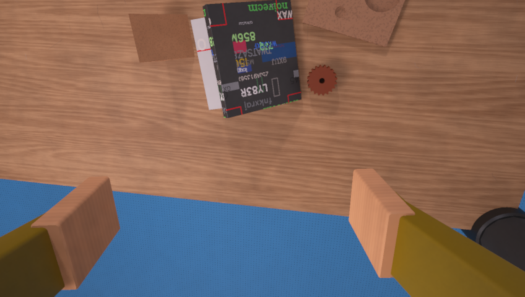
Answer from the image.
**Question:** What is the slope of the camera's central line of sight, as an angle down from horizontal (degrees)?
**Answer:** 69 deg

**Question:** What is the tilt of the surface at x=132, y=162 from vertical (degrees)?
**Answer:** 90 deg

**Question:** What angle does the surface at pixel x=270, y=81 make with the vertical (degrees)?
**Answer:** 50 deg

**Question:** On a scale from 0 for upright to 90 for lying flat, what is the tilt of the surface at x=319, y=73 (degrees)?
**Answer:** 90 deg

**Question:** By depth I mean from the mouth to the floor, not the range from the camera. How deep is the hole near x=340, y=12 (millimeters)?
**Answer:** 3 millimeters

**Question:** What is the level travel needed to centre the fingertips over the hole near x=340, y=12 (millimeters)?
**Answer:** 127 millimeters

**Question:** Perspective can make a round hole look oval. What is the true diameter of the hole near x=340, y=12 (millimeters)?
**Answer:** 14 millimeters

